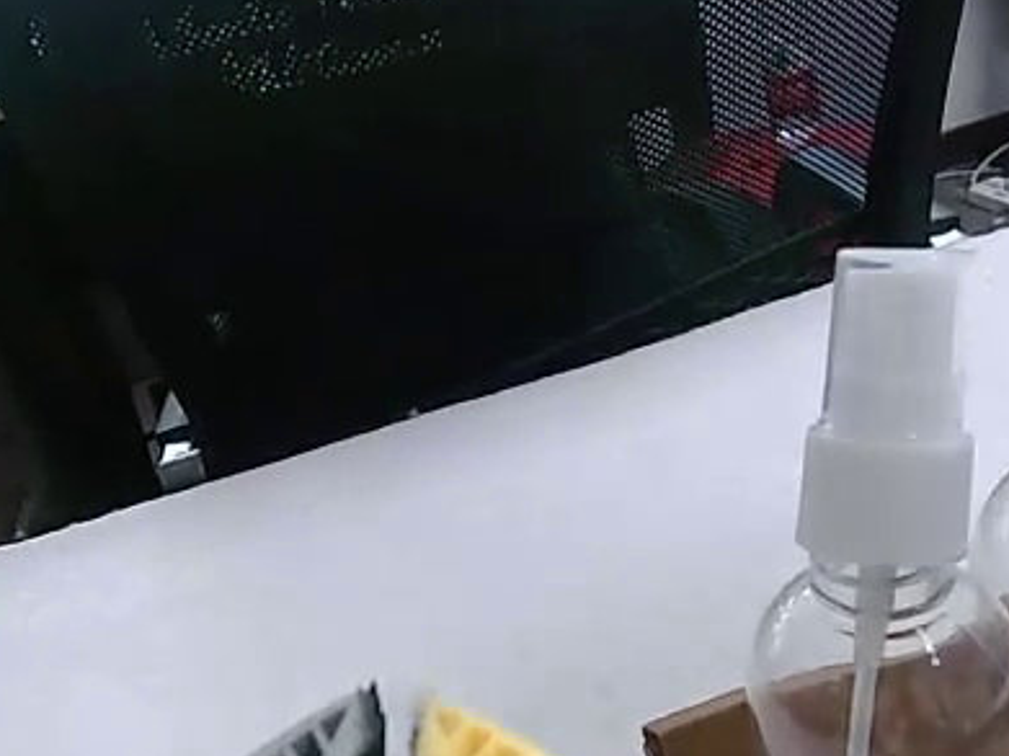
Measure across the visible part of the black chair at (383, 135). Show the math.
Real size ≈ 44.2 cm
Endpoints: (58, 213), (902, 13)
Size in the image = √((902 − 58)² + (213 − 13)²) = 867 px
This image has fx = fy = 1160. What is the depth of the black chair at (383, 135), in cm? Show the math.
Distance = focal length × real size ÷ size in the image = 1160 × 44.2 ÷ 867 = 59.1 cm
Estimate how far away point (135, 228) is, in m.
0.604
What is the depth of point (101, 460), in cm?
182.5
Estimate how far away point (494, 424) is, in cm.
45.1
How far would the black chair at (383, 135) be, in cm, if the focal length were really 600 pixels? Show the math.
Distance = focal length × real size ÷ size in the image = 600 × 44.2 ÷ 867 = 30.6 cm
